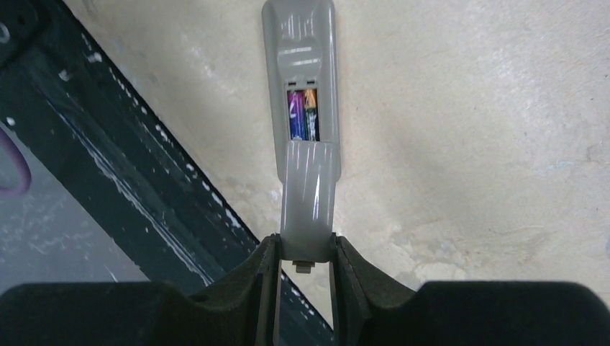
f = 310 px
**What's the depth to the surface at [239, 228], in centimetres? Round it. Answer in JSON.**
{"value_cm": 28}

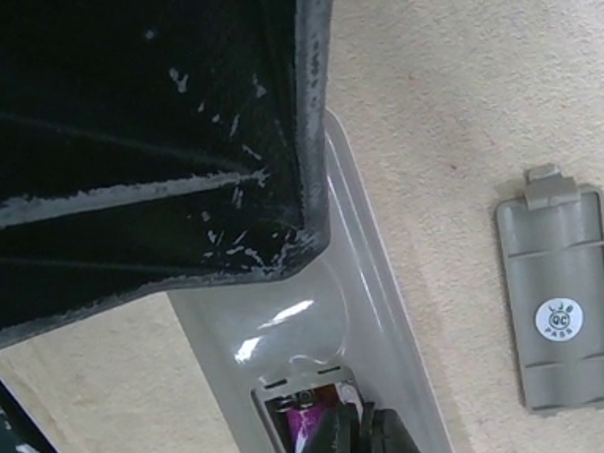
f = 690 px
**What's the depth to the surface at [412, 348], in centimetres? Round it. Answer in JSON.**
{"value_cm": 16}

